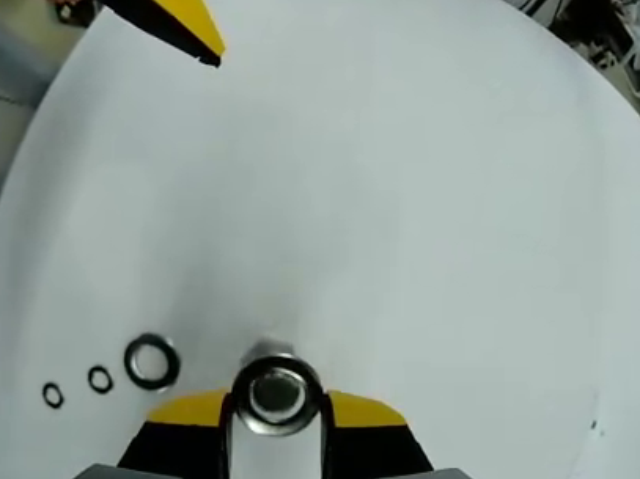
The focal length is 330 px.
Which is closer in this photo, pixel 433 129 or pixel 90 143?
pixel 90 143

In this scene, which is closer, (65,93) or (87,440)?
(87,440)

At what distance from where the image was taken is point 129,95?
0.197 metres

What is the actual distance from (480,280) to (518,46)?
28.4 cm

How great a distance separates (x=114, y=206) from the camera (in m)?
0.181

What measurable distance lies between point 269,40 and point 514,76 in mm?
245

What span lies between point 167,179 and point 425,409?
223mm

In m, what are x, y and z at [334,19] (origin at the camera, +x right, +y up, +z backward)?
(0.020, 0.186, -0.241)

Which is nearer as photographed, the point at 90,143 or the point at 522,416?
the point at 90,143

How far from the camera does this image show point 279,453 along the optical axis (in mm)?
172

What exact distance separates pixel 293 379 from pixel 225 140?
0.497 feet

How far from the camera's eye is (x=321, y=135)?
215mm

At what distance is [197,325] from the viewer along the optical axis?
178 millimetres

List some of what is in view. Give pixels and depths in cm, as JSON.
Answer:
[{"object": "large bolt", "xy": [279, 394], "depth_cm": 12.3}]

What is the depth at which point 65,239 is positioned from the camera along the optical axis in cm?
17.1

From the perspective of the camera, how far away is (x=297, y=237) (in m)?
0.199

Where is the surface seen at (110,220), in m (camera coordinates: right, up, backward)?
(-0.129, 0.013, -0.179)

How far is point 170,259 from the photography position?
18.2cm
